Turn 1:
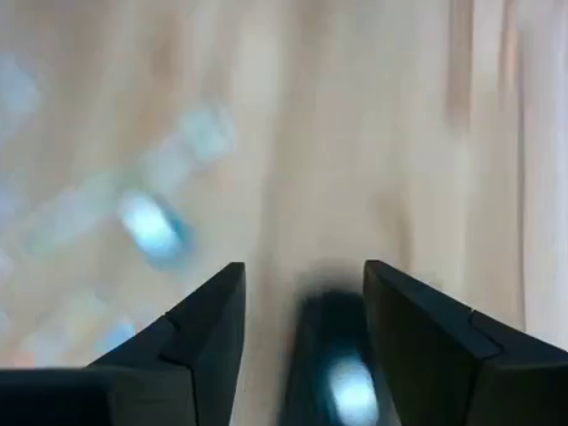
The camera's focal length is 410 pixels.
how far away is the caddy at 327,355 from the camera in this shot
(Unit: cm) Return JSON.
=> {"result_cm": 32.3}
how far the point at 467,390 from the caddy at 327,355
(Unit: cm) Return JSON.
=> {"result_cm": 27.2}
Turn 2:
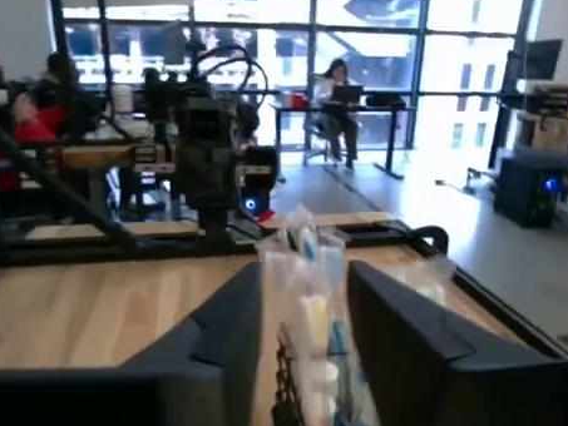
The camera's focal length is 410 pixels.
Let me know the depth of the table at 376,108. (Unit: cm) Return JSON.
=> {"result_cm": 448.2}
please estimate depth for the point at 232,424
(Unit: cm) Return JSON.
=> {"result_cm": 6.4}
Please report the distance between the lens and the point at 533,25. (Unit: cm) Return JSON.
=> {"result_cm": 453.6}
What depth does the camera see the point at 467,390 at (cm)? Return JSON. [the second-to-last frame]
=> {"result_cm": 6.4}
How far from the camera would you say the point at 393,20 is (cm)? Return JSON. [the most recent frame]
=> {"result_cm": 466.0}
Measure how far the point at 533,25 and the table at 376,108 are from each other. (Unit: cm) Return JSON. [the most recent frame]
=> {"result_cm": 197.7}
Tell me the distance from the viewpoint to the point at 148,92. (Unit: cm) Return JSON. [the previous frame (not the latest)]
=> {"result_cm": 38.0}
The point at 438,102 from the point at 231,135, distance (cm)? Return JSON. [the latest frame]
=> {"result_cm": 498.7}
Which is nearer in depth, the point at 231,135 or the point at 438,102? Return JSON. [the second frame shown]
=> {"result": "point at 231,135"}
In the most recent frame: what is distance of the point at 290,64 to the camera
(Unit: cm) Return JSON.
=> {"result_cm": 459.4}
